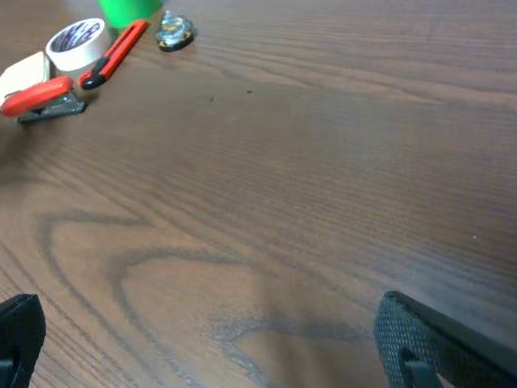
Question: Compute the distance along the gripper's forward axis from the finger tips to the stapler located at (45,101). Round it.
Answer: 33 centimeters more.

Question: How should the TCP move, along its own three axes, to reach the red utility knife located at (96,75)? Round it.
Answer: Shift 14 centimeters left, 2 centimeters up and 37 centimeters forward.

Question: Say whether the arm needs to shift left or right to align with the stapler located at (45,101).
Answer: Looks like left.

